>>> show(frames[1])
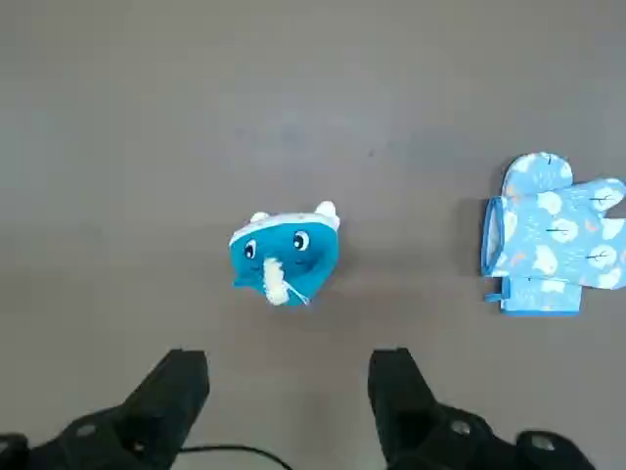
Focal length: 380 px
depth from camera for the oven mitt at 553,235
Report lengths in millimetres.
583mm
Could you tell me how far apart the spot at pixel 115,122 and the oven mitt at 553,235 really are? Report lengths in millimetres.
705mm
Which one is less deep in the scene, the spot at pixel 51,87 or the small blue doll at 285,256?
The small blue doll at 285,256
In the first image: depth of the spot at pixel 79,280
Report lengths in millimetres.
625mm
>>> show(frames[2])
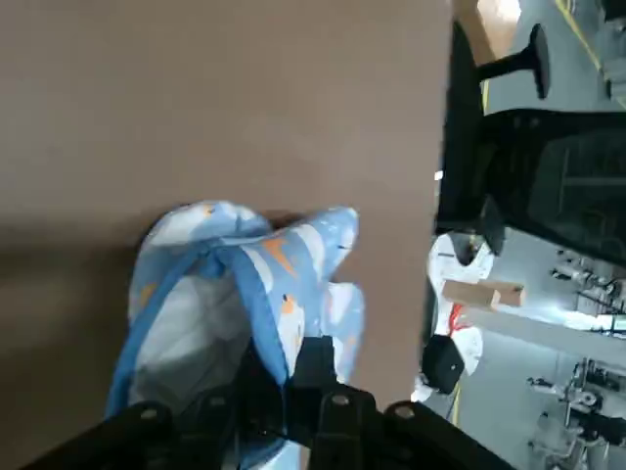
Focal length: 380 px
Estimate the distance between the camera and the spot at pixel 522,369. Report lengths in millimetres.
3490mm
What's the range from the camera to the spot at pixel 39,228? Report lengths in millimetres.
193mm
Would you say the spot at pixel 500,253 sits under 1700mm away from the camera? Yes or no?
Yes
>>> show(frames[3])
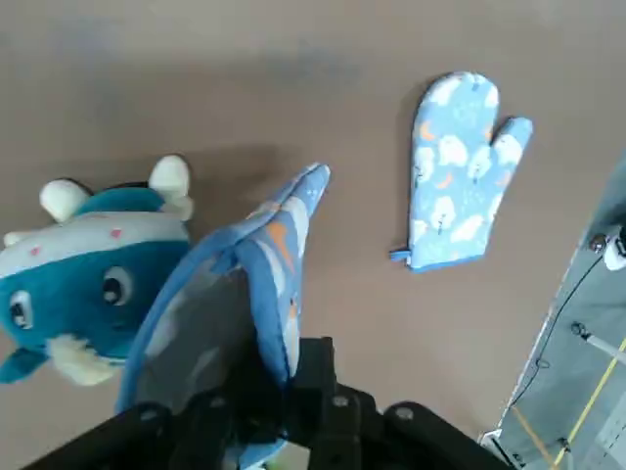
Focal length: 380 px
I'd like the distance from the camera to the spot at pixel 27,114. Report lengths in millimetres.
331mm
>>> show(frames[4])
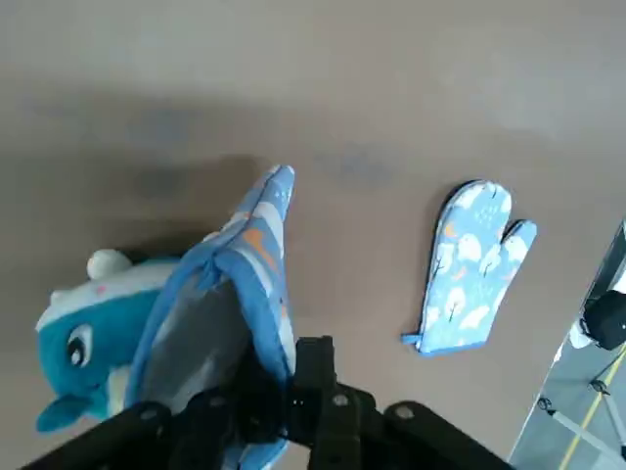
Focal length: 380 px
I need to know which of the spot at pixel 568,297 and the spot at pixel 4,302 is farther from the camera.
The spot at pixel 568,297
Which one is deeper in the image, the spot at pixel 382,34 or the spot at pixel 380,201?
The spot at pixel 380,201
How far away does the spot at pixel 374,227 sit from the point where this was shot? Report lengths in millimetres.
461mm
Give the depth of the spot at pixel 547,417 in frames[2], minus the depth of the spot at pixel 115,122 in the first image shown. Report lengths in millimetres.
3753mm
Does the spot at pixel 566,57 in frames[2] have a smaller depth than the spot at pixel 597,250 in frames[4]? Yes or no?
No
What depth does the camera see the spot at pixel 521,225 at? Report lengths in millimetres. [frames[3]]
584mm
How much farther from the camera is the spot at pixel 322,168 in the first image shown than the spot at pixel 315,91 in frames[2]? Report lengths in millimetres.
281mm
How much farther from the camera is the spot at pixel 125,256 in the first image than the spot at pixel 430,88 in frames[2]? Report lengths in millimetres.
175mm
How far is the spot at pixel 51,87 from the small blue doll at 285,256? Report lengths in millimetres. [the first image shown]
476mm
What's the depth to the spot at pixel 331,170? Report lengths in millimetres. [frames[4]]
413mm
